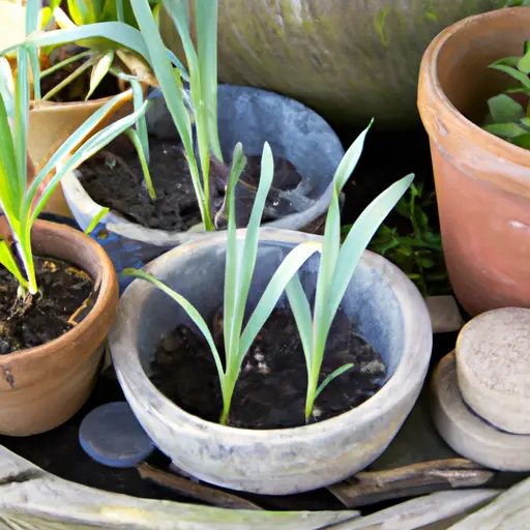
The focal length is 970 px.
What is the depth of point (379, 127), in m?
0.915
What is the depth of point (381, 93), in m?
0.845
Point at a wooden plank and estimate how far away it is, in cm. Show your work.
Position in the image: (409, 481)
Edges: (332, 492), (492, 471)
Size in the image = √((492 − 332)² + (492 − 471)²) = 161 px
Real size ≈ 10.6 cm
Distance from the camera = focal length × real size ÷ size in the image = 970 × 10.6 ÷ 161 = 63.9 cm
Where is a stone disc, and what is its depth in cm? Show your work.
Position in the image: (114, 436)
Edges: (85, 417), (147, 455)
Size in the image = √((147 − 85)² + (455 − 417)²) = 73 px
Real size ≈ 5.1 cm
Distance from the camera = focal length × real size ÷ size in the image = 970 × 5.1 ÷ 73 = 67.8 cm
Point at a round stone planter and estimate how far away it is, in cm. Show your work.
Position in the image: (287, 446)
Edges: (113, 359), (420, 381)
Size in the image = √((420 − 113)² + (381 − 359)²) = 308 px
Real size ≈ 18.8 cm
Distance from the camera = focal length × real size ÷ size in the image = 970 × 18.8 ÷ 308 = 59.2 cm
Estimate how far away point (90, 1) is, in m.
0.828
